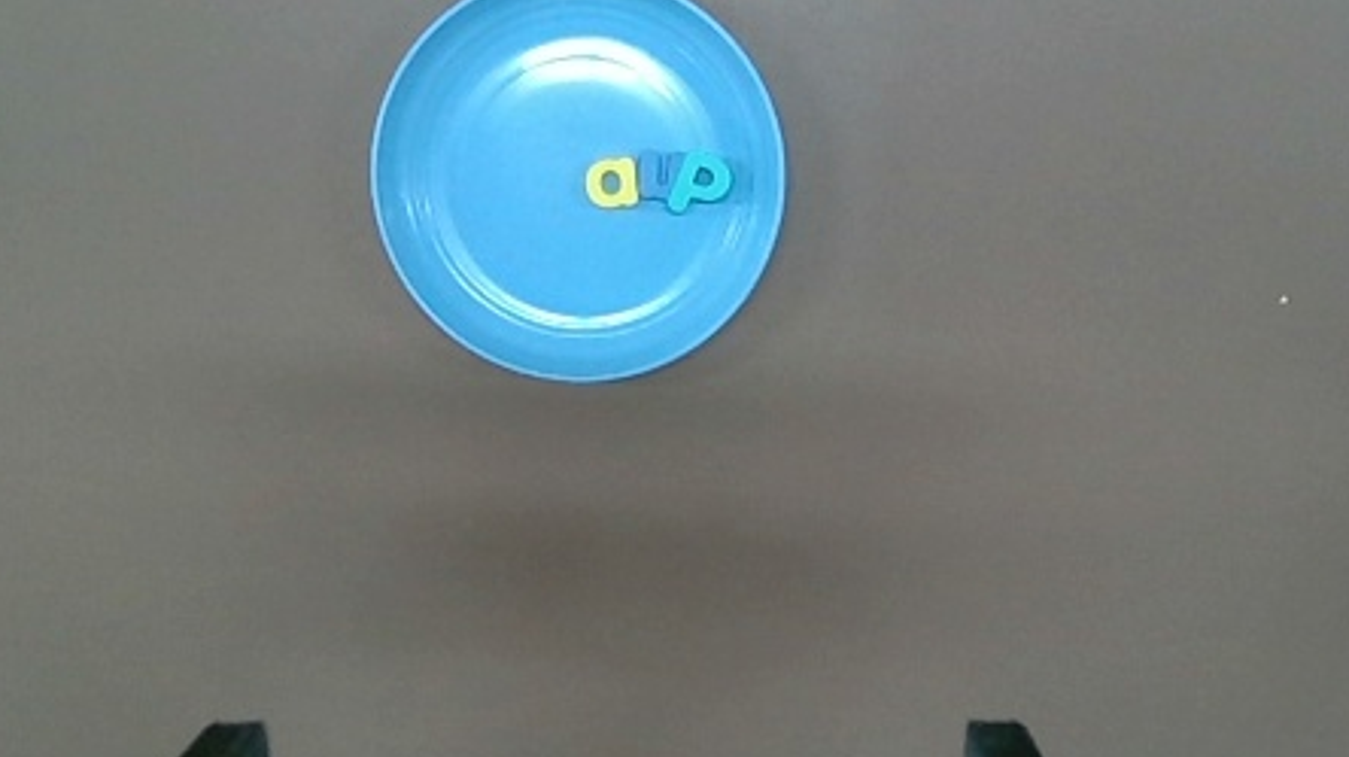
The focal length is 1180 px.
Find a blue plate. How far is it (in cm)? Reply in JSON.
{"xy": [581, 168], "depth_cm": 58.0}
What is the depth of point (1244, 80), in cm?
58.7
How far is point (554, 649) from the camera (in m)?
0.626
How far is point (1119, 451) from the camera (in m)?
0.616
